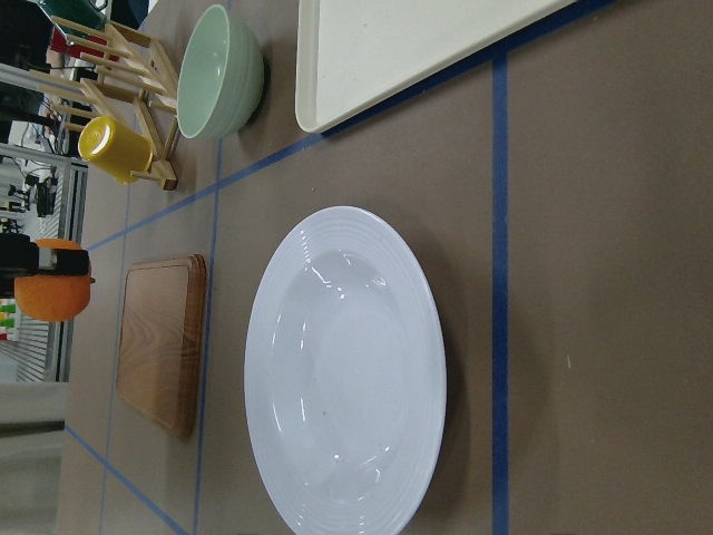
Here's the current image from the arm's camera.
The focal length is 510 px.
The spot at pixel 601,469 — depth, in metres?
0.231 metres
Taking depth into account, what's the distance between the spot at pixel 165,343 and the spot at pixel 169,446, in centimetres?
13.0 centimetres
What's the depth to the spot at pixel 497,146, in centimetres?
29.4 centimetres
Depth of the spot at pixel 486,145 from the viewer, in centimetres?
30.1 centimetres
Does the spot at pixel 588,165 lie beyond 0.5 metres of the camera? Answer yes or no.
No
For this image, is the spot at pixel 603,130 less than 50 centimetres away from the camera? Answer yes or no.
Yes
